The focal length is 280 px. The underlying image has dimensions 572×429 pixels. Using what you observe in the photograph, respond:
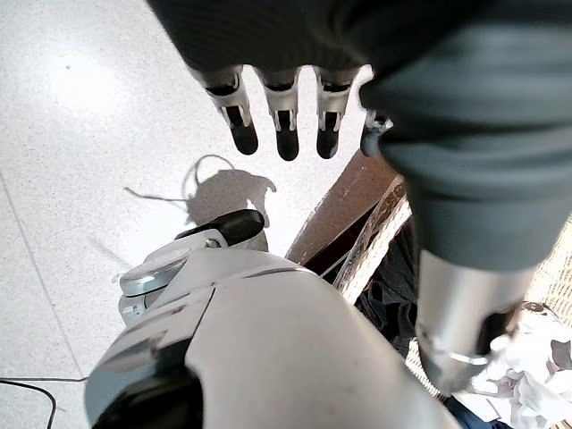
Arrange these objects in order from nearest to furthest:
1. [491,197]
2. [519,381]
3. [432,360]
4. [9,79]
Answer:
[491,197] < [432,360] < [519,381] < [9,79]

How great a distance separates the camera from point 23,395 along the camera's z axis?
22.10 inches

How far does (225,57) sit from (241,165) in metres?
0.523

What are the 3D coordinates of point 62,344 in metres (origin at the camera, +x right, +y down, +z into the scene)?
(-0.463, 0.229, 0.563)

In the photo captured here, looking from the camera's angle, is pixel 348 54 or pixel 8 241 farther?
pixel 8 241

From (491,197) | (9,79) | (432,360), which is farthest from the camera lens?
(9,79)

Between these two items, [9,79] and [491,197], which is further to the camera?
[9,79]

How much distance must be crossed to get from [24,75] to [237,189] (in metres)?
0.429

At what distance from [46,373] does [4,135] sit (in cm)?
46.8

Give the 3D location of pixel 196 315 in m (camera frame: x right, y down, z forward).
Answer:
(-0.027, 0.024, 0.079)

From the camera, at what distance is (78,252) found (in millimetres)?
551

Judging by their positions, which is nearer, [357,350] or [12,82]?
[357,350]

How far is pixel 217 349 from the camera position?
0.064 meters

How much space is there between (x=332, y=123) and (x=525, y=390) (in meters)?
0.405

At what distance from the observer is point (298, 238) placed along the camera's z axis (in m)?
0.624

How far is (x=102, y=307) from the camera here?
56.9 centimetres

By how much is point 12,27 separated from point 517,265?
31.04 inches

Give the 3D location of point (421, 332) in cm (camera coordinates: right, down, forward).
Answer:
(4.0, 3.2, 8.7)

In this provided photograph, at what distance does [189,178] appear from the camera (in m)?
0.569

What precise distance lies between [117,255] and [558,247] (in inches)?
30.86

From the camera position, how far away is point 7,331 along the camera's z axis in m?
0.541

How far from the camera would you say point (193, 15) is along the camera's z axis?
0.062m

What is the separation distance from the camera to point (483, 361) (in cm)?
8.2
